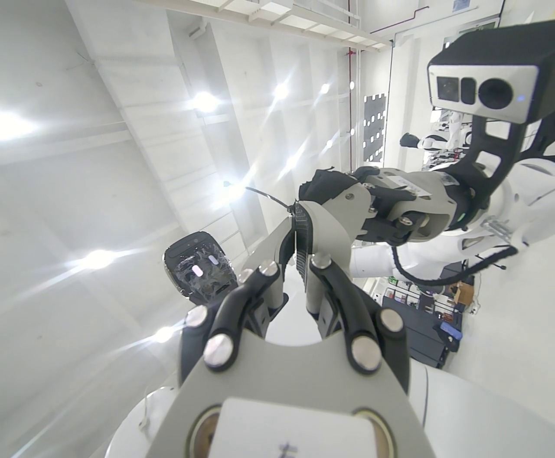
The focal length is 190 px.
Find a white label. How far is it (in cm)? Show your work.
Pixel: (251, 428)
Endpoints: (217, 427), (373, 427)
Span in pixels = 373 − 217 = 156 px
Actual span ≈ 3.6 cm
Distance from the camera = focal length × actual span / span in pixels = 190 × 3.6 / 156 = 4.4 cm
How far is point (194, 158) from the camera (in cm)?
441.9
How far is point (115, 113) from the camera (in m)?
3.490
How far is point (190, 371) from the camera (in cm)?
5.6
